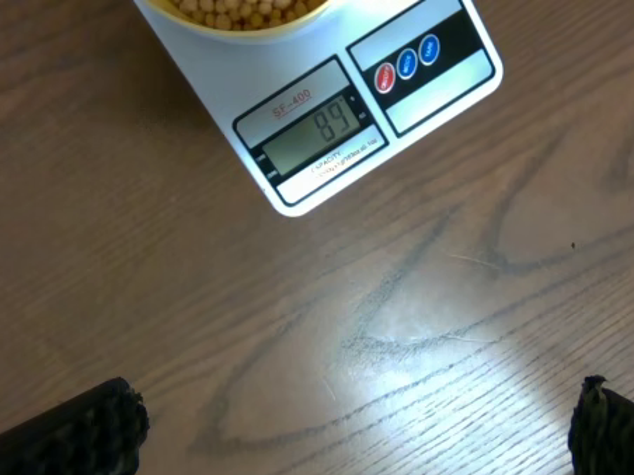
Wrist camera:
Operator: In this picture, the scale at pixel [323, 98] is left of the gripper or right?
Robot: The answer is left.
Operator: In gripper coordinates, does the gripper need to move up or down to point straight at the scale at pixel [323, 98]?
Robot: The gripper should go up.
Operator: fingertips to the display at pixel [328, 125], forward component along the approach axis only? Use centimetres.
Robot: 18.2 centimetres forward.
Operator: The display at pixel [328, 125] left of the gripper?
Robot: yes
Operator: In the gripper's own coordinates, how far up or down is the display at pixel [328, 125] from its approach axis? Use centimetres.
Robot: It's 2.5 centimetres up.
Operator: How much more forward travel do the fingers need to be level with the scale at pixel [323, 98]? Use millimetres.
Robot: 185 millimetres ahead.
